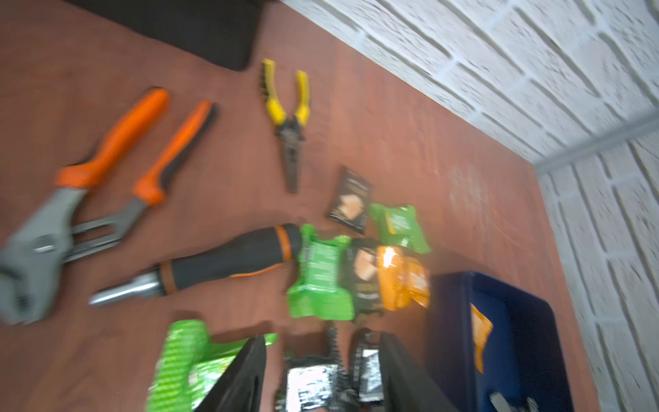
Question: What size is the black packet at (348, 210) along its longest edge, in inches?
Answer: About 2.6 in.

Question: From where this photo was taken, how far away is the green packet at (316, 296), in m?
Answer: Around 0.219 m.

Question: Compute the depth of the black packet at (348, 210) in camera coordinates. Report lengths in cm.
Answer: Its depth is about 27.4 cm.

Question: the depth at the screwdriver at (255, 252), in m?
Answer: Somewhere near 0.192 m.

